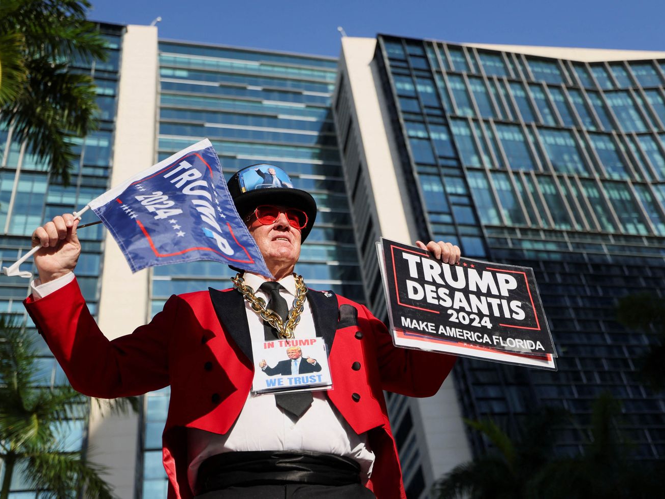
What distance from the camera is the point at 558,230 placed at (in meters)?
42.2

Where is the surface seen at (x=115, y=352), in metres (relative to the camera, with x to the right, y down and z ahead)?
(-0.91, 0.43, 3.04)

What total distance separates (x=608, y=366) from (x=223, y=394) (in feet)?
118

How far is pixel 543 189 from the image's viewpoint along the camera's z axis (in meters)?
45.0

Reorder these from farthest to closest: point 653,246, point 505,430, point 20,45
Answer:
1. point 653,246
2. point 505,430
3. point 20,45

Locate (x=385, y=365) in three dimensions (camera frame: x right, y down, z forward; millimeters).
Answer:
(253, 550, 3431)

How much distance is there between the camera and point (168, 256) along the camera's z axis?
2693 millimetres

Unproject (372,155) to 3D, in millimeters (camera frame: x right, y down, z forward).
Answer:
(2527, -5979, 46193)

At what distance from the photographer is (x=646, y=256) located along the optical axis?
41.5m

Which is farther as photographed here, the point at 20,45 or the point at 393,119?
the point at 393,119

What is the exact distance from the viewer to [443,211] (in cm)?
4146

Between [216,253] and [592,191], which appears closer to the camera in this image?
[216,253]

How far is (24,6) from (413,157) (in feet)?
112

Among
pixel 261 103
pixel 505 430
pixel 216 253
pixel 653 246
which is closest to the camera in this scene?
pixel 216 253

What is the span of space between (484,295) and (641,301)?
1525cm

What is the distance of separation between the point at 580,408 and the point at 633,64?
31.4m

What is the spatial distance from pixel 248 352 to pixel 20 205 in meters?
40.3

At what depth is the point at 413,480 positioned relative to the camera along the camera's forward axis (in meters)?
36.1

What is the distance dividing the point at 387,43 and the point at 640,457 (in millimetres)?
31846

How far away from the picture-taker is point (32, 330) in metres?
26.2

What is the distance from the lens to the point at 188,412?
9.34 ft

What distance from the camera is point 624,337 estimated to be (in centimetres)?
3699

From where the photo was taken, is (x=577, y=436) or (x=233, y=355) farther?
(x=577, y=436)
